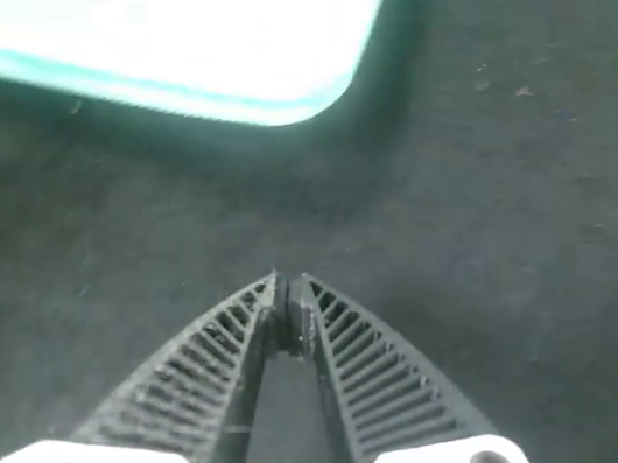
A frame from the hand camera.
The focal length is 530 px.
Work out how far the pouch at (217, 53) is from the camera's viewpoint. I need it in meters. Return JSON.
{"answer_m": 0.198}
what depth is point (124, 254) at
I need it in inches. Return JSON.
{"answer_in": 6.8}
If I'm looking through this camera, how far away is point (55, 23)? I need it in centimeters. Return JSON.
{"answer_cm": 20.0}
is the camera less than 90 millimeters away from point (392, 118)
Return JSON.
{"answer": false}
